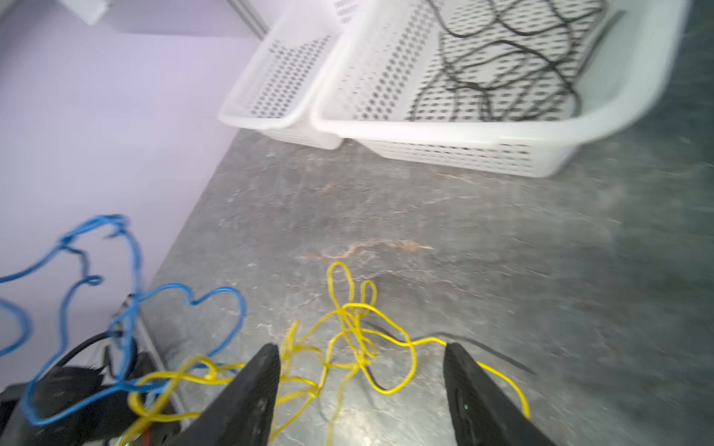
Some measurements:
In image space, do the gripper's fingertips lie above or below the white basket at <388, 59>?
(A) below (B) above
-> A
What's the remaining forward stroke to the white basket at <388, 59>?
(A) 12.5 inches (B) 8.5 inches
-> A
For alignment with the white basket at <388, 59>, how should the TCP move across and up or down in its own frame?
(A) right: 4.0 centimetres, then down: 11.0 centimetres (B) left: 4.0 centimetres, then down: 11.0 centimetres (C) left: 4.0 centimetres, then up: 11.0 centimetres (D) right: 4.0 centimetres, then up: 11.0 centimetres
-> D
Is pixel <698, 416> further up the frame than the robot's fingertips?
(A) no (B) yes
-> A
